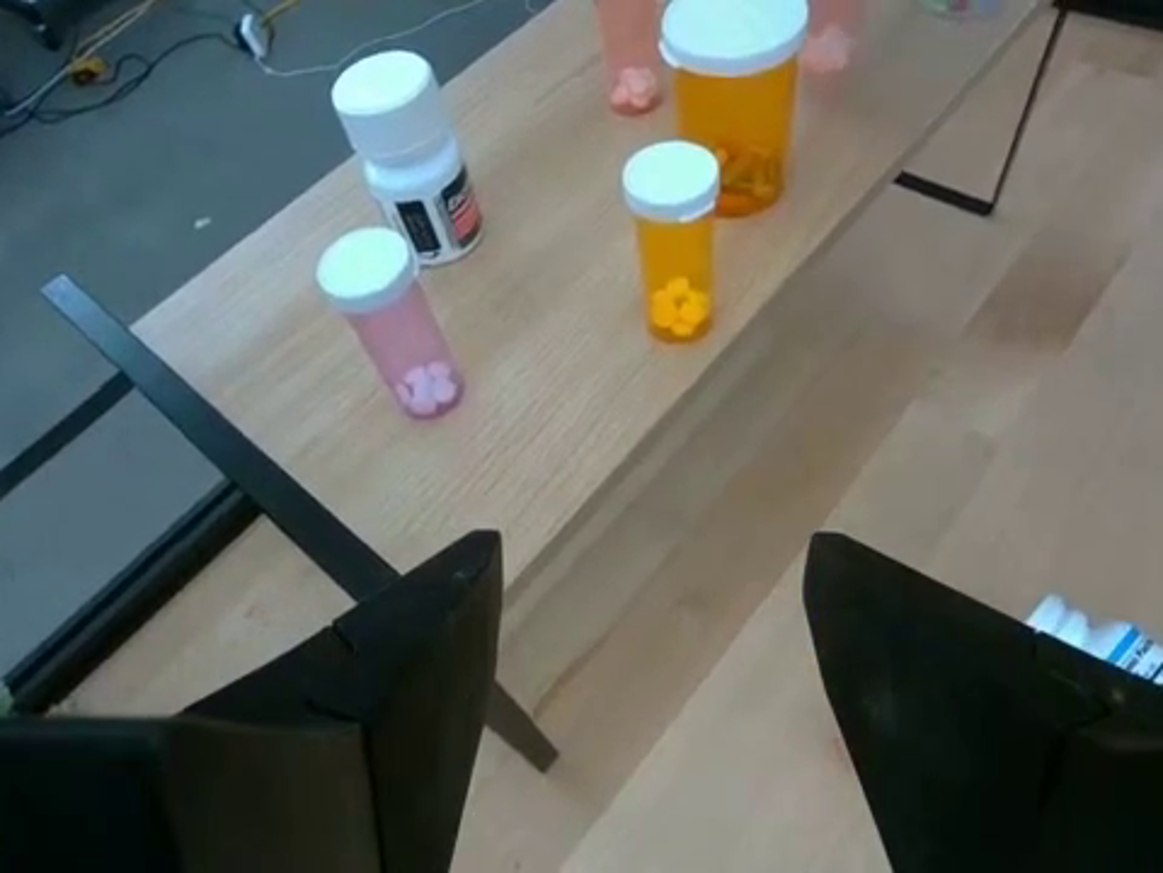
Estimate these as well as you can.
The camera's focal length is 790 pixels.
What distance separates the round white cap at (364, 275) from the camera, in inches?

9

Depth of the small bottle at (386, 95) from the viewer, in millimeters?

246

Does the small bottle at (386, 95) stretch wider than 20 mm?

Yes.

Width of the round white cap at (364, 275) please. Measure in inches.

1

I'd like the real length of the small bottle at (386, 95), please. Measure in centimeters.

7

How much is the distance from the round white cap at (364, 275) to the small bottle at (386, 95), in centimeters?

7

